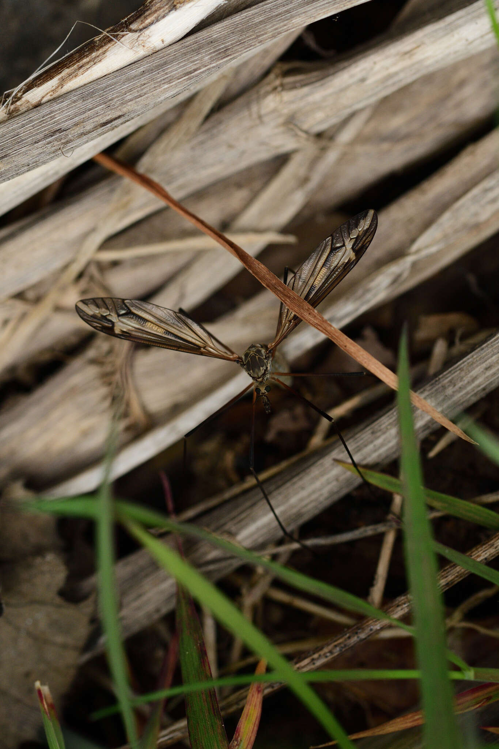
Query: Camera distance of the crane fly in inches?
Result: approx. 3.3 in
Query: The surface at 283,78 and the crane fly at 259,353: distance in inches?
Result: approx. 1.5 in
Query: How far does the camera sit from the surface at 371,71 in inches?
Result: approx. 3.4 in
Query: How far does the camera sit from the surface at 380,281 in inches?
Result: approx. 3.8 in
